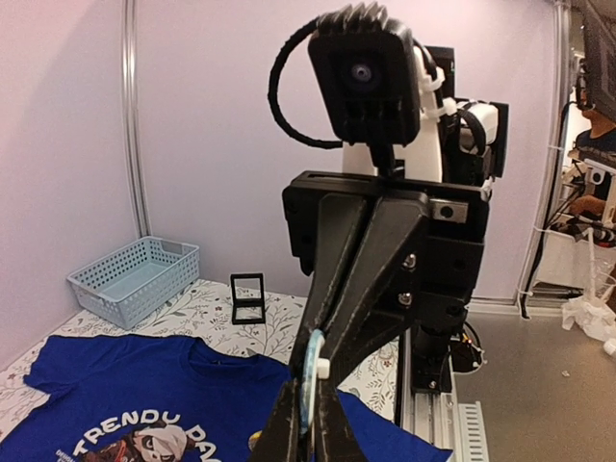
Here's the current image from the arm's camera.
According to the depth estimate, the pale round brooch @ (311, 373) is 9cm from the camera.
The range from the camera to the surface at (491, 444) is 35cm.
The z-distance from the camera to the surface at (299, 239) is 18cm.
